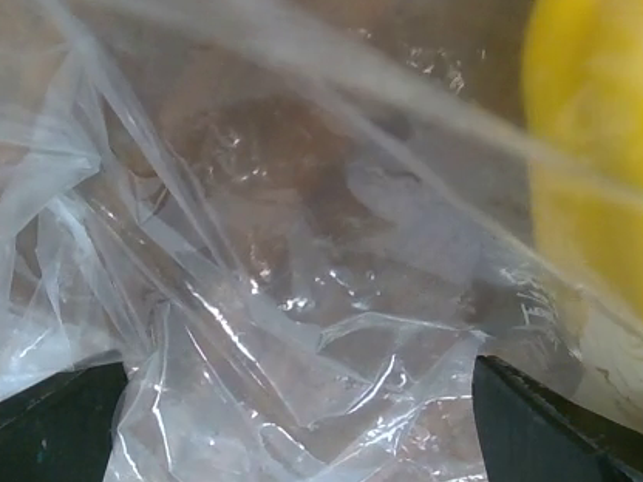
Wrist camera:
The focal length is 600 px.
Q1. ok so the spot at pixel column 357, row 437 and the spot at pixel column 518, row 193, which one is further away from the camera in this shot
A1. spot at pixel column 357, row 437

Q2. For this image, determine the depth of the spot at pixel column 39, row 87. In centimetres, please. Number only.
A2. 14.9

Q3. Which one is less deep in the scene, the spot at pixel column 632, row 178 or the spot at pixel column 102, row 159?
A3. spot at pixel column 632, row 178

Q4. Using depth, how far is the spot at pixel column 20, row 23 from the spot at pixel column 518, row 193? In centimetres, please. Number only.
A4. 12.4

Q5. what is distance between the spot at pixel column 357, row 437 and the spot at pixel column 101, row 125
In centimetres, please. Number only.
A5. 11.4

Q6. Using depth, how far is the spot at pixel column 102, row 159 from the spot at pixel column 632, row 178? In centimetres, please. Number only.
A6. 12.5

